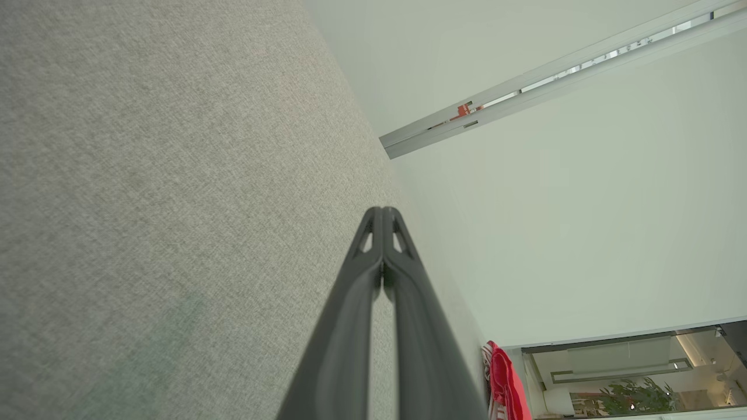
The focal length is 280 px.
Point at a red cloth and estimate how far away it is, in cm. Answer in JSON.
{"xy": [506, 388], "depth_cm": 49.3}
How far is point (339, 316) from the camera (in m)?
0.06
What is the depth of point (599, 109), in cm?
62.4
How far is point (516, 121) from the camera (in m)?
0.68
